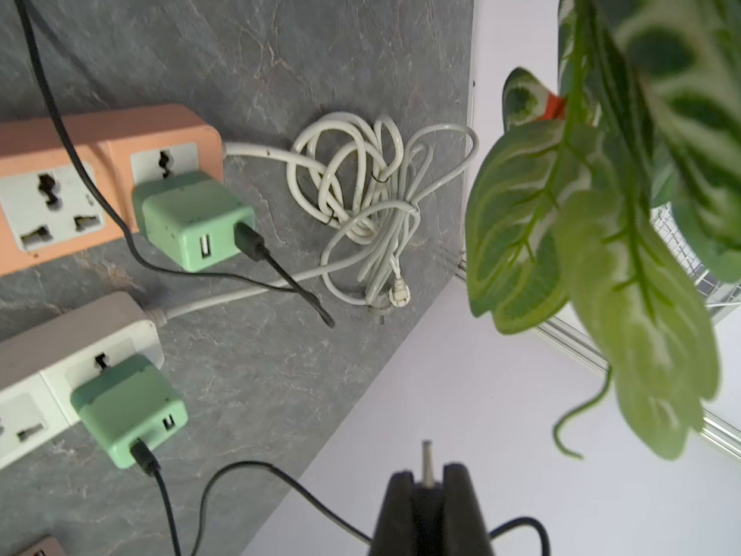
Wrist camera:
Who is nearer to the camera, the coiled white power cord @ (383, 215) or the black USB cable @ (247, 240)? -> the black USB cable
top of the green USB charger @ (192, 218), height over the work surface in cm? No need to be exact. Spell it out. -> eight centimetres
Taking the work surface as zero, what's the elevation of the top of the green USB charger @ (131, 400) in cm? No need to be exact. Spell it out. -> eight centimetres
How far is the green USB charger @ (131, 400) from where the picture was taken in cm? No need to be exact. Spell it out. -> twenty-three centimetres
